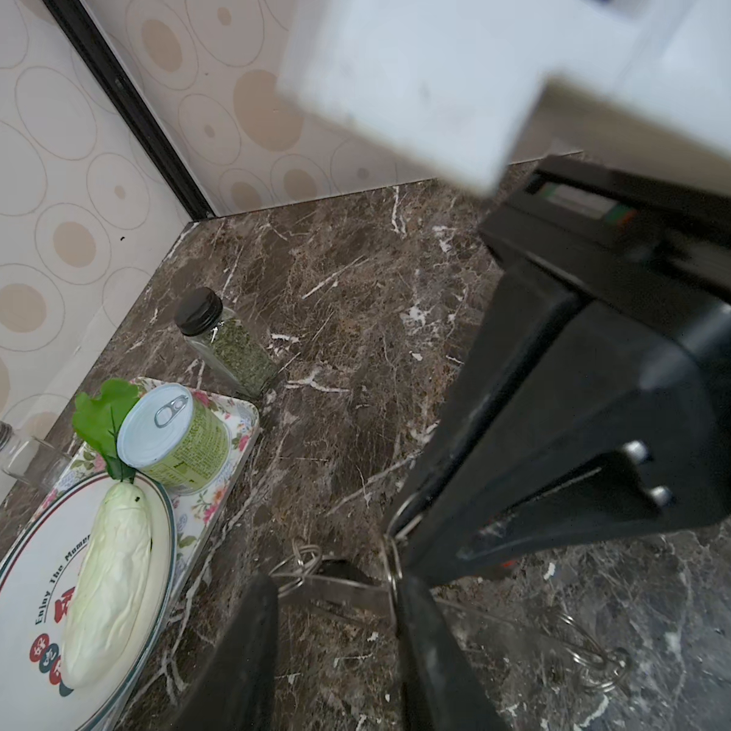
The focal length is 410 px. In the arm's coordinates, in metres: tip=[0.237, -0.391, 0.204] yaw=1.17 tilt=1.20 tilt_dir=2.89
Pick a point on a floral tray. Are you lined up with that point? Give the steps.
Floral tray: at (195, 508)
Where the gripper would land if it went straight down: (461, 677)
Error right in the image ≈ -0.206 m
Error up in the image ≈ 0.121 m
Image right, in the arm's axes = (cos(yaw), sin(yaw)) = (cos(1.17), sin(1.17)) = (0.390, 0.921)
Image up, in the arm's axes = (-sin(yaw), cos(yaw)) = (-0.921, 0.390)
Move = error right × image right + error up × image up = -0.206 × (0.390, 0.921) + 0.121 × (-0.921, 0.390) = (-0.192, -0.143) m
New position = tip + move = (0.237, -0.391) + (-0.192, -0.143) = (0.045, -0.534) m
Distance to move = √((-0.192)² + (-0.143)²) = 0.239 m
Lined up (within 0.02 m)? 0.239 ≥ 0.02, so no
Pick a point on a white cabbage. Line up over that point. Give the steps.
White cabbage: at (109, 589)
Where the gripper would land if it went straight down: (461, 677)
Error right in the image ≈ -0.230 m
Error up in the image ≈ 0.053 m
Image right, in the arm's axes = (cos(yaw), sin(yaw)) = (cos(1.17), sin(1.17)) = (0.390, 0.921)
Image up, in the arm's axes = (-sin(yaw), cos(yaw)) = (-0.921, 0.390)
Move = error right × image right + error up × image up = -0.230 × (0.390, 0.921) + 0.053 × (-0.921, 0.390) = (-0.139, -0.191) m
New position = tip + move = (0.237, -0.391) + (-0.139, -0.191) = (0.098, -0.582) m
Distance to move = √((-0.139)² + (-0.191)²) = 0.236 m
Already lined up (within 0.02 m)? 0.236 ≥ 0.02, so no
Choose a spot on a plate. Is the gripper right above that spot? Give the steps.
Plate: at (20, 694)
Where the gripper would land if it went straight down: (461, 677)
Error right in the image ≈ -0.327 m
Error up in the image ≈ 0.002 m
Image right, in the arm's axes = (cos(yaw), sin(yaw)) = (cos(1.17), sin(1.17)) = (0.390, 0.921)
Image up, in the arm's axes = (-sin(yaw), cos(yaw)) = (-0.921, 0.390)
Move = error right × image right + error up × image up = -0.327 × (0.390, 0.921) + 0.002 × (-0.921, 0.390) = (-0.129, -0.300) m
New position = tip + move = (0.237, -0.391) + (-0.129, -0.300) = (0.108, -0.691) m
Distance to move = √((-0.129)² + (-0.300)²) = 0.327 m
Lined up (within 0.02 m)? 0.327 ≥ 0.02, so no
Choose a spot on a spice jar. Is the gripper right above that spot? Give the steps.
Spice jar: at (223, 341)
Where the gripper would land if it went straight down: (461, 677)
Error right in the image ≈ -0.148 m
Error up in the image ≈ 0.227 m
Image right, in the arm's axes = (cos(yaw), sin(yaw)) = (cos(1.17), sin(1.17)) = (0.390, 0.921)
Image up, in the arm's axes = (-sin(yaw), cos(yaw)) = (-0.921, 0.390)
Move = error right × image right + error up × image up = -0.148 × (0.390, 0.921) + 0.227 × (-0.921, 0.390) = (-0.267, -0.048) m
New position = tip + move = (0.237, -0.391) + (-0.267, -0.048) = (-0.030, -0.439) m
Distance to move = √((-0.267)² + (-0.048)²) = 0.271 m
Lined up (within 0.02 m)? 0.271 ≥ 0.02, so no
